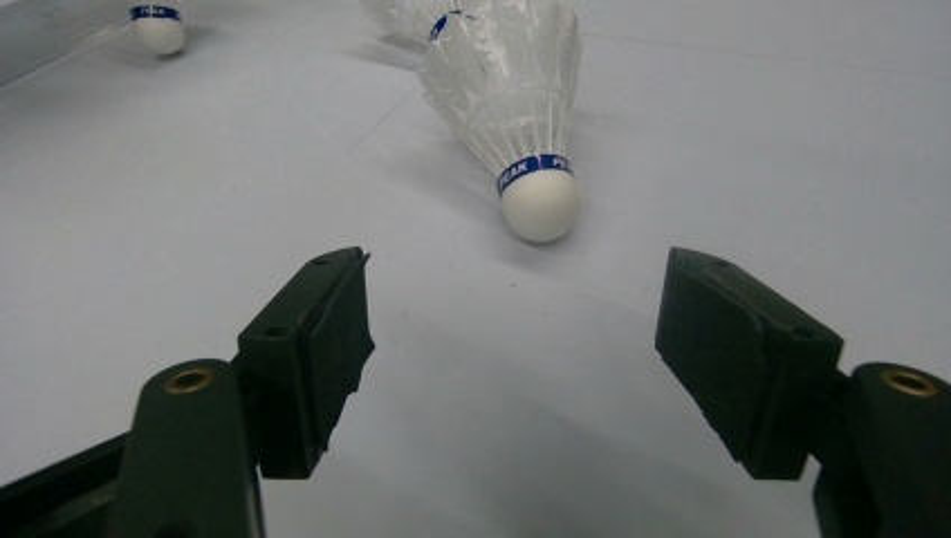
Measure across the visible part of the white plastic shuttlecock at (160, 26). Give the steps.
Actual size ≈ 2.5 cm
Edge pixels: (136, 31), (182, 23)
Apparent size = √((182 - 136)² + (31 - 23)²) = 47 px
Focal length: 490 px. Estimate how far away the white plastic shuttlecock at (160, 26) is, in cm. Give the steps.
Depth = focal length · actual size / apparent size = 490 · 2.5 / 47 = 26.1 cm
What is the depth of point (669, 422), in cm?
12.3
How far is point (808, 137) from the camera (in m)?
0.192
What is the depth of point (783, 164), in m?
0.183
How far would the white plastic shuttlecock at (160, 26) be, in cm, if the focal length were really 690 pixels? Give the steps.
Depth = focal length · actual size / apparent size = 690 · 2.5 / 47 = 36.7 cm
